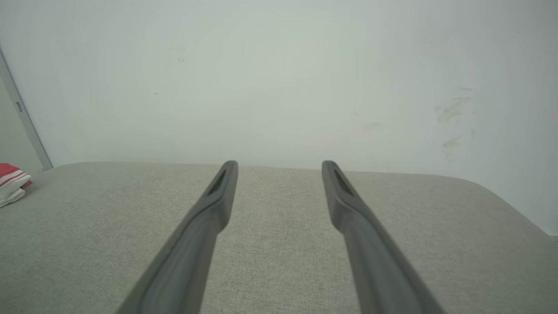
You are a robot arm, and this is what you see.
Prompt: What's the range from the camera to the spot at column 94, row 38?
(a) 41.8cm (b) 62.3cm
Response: b

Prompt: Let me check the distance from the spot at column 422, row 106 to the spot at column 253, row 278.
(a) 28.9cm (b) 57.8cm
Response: b

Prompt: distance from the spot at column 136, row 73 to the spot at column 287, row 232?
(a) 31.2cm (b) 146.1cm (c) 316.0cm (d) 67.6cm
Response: d

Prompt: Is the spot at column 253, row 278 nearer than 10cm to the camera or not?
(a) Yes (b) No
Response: b

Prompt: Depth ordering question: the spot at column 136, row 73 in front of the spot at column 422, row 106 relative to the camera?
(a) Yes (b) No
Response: b

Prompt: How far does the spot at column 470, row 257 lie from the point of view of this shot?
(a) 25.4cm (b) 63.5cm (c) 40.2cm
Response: a

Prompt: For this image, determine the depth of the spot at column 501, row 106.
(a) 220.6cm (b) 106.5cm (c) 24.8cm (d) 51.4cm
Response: d

